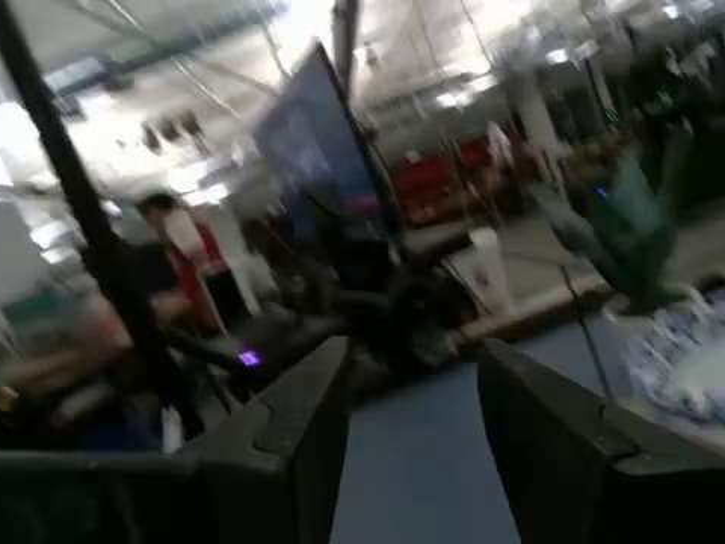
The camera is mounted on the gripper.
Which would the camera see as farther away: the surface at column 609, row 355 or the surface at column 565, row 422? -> The surface at column 609, row 355.
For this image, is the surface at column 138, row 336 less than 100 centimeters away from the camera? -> Yep.
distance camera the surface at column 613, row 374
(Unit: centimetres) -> Around 55.7 centimeters.
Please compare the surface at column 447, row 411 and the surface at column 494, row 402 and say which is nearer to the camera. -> The surface at column 494, row 402.
